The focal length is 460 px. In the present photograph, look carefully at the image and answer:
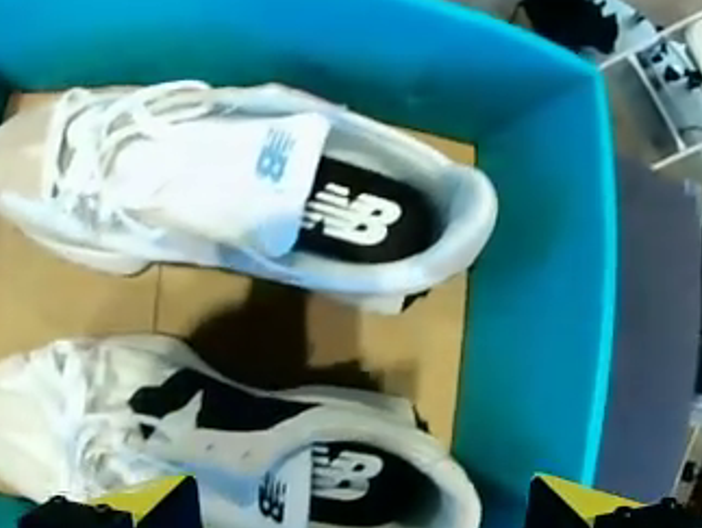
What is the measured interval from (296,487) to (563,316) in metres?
0.157

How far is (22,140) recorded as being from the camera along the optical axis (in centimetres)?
16.9

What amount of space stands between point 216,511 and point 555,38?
1.674m

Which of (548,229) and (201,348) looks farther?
(201,348)

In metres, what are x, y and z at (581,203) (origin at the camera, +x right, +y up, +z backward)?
(0.118, 0.034, -0.214)

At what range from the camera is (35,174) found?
0.562ft

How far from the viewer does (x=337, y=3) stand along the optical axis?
0.187 metres

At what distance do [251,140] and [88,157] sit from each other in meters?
0.078

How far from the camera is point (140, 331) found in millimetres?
264

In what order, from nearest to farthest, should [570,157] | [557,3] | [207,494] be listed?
[207,494], [570,157], [557,3]

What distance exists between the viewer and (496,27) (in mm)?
192

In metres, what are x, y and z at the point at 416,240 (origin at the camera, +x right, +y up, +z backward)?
(0.037, 0.014, -0.259)

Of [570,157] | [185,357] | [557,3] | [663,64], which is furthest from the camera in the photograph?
[663,64]

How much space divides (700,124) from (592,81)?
2149 mm

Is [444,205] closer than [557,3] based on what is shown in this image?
Yes

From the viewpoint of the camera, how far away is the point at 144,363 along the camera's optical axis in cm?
22.4

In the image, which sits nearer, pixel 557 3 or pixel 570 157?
pixel 570 157

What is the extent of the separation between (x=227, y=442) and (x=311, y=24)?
199 mm

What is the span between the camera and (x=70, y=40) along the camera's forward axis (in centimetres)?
20.2

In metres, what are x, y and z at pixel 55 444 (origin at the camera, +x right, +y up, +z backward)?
(-0.142, -0.081, -0.172)

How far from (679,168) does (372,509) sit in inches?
76.96

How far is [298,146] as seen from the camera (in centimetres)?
18.3

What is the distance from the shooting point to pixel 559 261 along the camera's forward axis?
0.747 feet
